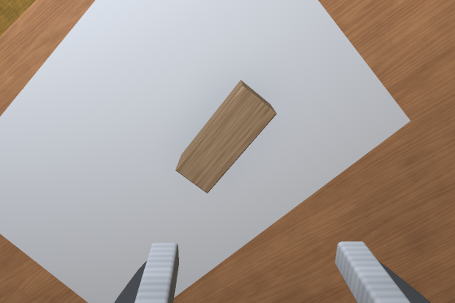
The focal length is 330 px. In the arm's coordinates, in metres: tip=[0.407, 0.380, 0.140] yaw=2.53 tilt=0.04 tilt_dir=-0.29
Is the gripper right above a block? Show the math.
Block: at (225, 137)
Where the gripper would land: (239, 133)
Offset right in the image ≈ -0.011 m
Offset up in the image ≈ -0.003 m
Image right, in the arm's axes = (cos(yaw), sin(yaw)) = (cos(2.53), sin(2.53)) = (-0.819, 0.574)
Image up, in the arm's axes = (-sin(yaw), cos(yaw)) = (-0.574, -0.819)
Move = offset right × image right + offset up × image up = -0.011 × (-0.819, 0.574) + (-0.003) × (-0.574, -0.819) = (0.011, -0.004) m
Target = tip + move = (0.407, 0.380) + (0.011, -0.004) = (0.418, 0.376) m
Distance to move = √(0.011² + (-0.004)²) = 0.012 m
Lined up (within 0.02 m)? 0.012 < 0.02, so yes
